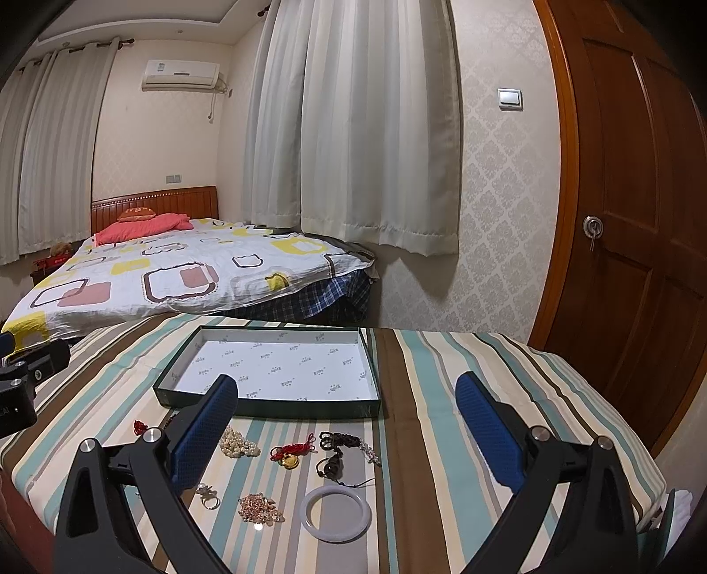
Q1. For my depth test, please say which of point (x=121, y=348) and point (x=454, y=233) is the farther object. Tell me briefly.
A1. Of point (x=121, y=348) and point (x=454, y=233), the more remote from the camera is point (x=454, y=233).

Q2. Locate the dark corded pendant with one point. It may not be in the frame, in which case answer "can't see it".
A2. (x=336, y=455)

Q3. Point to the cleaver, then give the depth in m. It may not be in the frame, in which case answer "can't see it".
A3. can't see it

